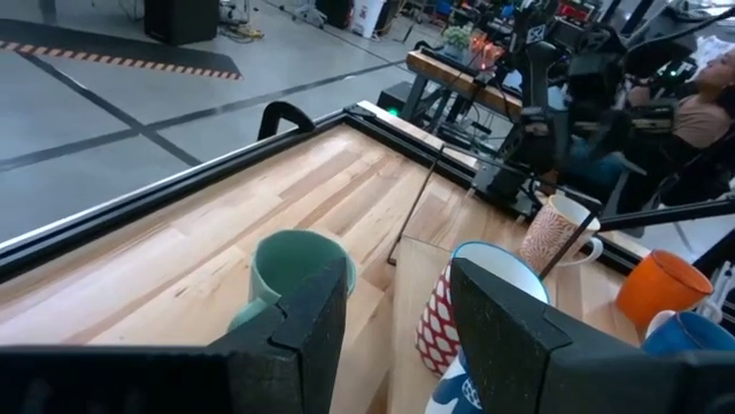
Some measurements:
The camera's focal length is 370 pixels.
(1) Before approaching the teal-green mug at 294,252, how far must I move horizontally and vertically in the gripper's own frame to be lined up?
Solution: It's 8.2 centimeters to the left and 10.3 centimeters down.
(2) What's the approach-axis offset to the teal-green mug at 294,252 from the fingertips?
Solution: Approx. 22.2 centimeters.
